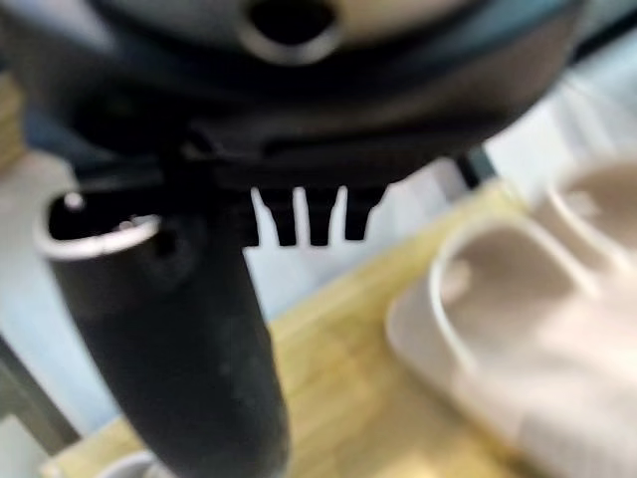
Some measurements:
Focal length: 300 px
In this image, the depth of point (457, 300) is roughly 7.6in.
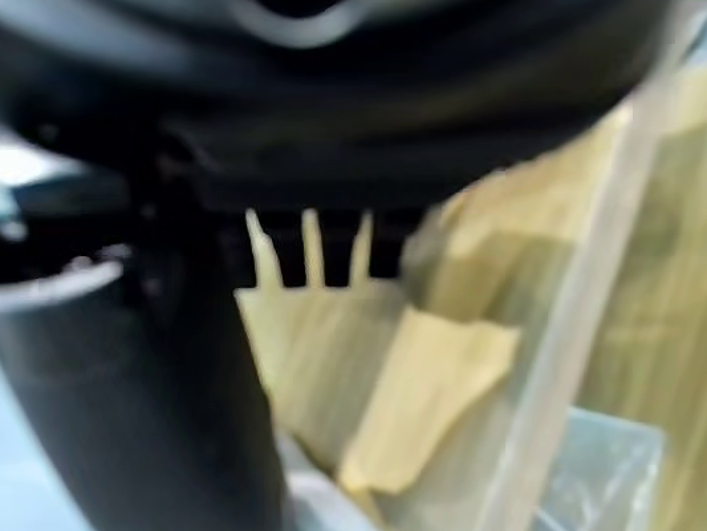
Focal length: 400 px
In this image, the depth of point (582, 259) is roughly 4.5in.
